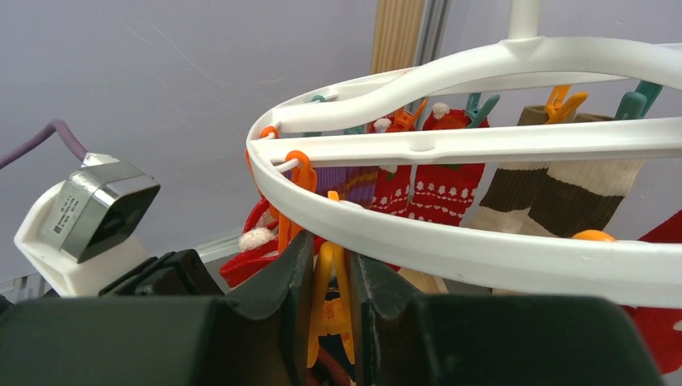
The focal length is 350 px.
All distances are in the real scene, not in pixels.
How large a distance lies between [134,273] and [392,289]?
160 mm

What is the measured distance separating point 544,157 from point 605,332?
0.132 m

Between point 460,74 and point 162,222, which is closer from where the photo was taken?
point 460,74

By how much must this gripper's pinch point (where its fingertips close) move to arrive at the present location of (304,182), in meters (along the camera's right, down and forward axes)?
(-0.013, -0.025, 0.025)

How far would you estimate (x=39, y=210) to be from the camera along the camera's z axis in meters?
0.155

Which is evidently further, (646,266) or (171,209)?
(171,209)

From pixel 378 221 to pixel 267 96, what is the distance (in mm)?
520

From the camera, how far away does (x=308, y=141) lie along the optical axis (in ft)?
0.575

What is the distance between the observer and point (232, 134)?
0.602m

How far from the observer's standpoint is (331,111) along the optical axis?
22.6cm

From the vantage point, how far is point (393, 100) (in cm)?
21.2

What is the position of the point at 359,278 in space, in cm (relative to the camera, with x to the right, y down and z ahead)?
(0.6, 2.2, 9.3)

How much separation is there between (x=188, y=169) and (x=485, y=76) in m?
0.543

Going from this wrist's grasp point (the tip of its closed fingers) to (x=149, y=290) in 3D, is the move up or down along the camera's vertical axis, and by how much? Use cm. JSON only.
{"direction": "down", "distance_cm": 2.7}

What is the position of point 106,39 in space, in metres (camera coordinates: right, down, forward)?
(-0.298, -0.205, 0.445)

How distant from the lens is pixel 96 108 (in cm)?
49.3

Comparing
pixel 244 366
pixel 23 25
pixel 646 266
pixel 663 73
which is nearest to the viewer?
pixel 244 366

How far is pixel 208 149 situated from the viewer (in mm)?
603

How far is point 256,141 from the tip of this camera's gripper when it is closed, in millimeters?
73

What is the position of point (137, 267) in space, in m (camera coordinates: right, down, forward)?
(-0.109, 0.039, 0.190)

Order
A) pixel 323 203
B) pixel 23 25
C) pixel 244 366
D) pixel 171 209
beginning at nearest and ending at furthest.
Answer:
pixel 244 366
pixel 323 203
pixel 23 25
pixel 171 209

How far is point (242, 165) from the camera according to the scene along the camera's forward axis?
2.137 feet

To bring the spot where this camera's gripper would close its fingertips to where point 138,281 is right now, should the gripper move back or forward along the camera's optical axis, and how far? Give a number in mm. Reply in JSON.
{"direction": "forward", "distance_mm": 27}

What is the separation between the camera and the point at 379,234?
4.49 inches

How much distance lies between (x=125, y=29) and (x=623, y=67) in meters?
0.523

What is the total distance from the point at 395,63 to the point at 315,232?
1.029 ft
